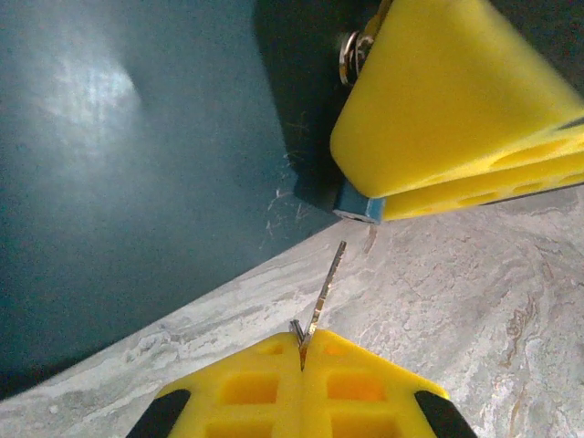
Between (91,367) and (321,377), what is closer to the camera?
(321,377)

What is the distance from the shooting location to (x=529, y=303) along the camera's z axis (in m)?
0.27

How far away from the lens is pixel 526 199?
0.34 metres

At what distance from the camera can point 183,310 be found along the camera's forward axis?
15.8 cm

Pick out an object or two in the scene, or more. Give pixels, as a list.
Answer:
- key (324, 287)

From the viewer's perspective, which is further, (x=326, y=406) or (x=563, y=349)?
(x=563, y=349)

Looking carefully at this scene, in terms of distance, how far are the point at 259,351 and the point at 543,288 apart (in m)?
0.29

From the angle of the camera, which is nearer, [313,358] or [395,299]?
[313,358]

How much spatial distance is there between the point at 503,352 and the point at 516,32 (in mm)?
239

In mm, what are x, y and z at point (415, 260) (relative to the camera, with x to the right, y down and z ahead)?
(83, 27, 237)

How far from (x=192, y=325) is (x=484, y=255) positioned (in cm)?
22.4

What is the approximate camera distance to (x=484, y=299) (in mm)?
246

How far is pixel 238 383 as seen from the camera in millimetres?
72

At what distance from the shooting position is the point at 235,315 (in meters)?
0.17

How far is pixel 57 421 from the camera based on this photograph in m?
0.12

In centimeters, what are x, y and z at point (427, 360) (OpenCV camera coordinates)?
(7.7, 8.0, 20.0)

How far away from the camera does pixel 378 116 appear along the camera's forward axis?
0.06 m

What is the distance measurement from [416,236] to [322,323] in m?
0.10
